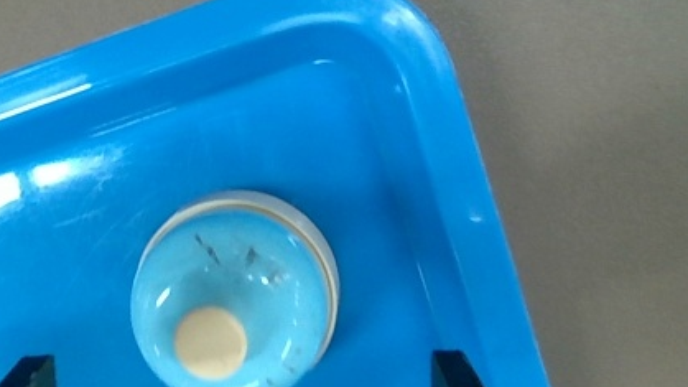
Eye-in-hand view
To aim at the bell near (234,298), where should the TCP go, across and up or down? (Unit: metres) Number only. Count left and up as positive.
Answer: +0.003, +0.013
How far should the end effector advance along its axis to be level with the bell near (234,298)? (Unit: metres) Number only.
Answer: 0.012
